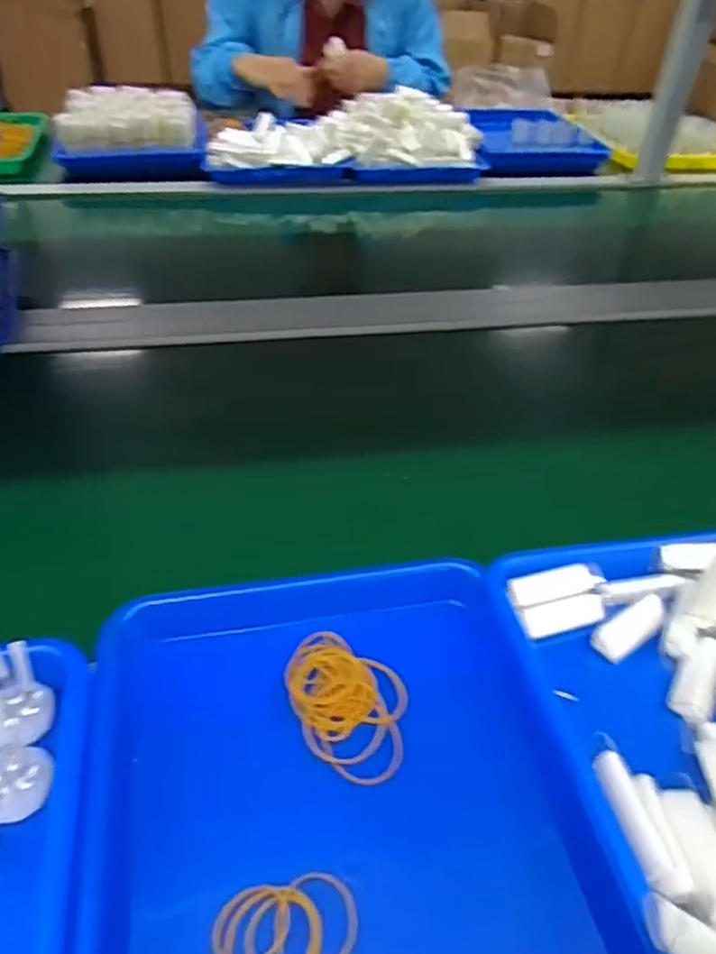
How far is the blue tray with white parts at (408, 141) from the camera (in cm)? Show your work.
Endpoints: (336, 138), (481, 135)
Real span ≈ 25.7 cm
Span in the image = √((481 − 336)² + (138 − 135)²) = 145 px
Focal length ≈ 670 px
Distance from the camera = focal length × real span / span in the image = 670 × 25.7 / 145 = 118.8 cm
